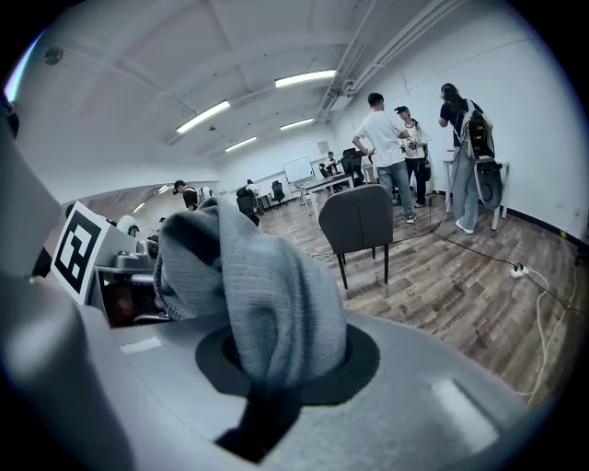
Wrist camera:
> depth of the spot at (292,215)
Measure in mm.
3822 mm from the camera.
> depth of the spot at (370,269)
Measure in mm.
1139 mm from the camera.
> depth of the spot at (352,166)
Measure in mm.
2769 mm from the camera.
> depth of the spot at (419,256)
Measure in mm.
999 mm from the camera.
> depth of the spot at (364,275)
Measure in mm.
1105 mm from the camera.
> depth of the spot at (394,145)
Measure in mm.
1298 mm from the camera.
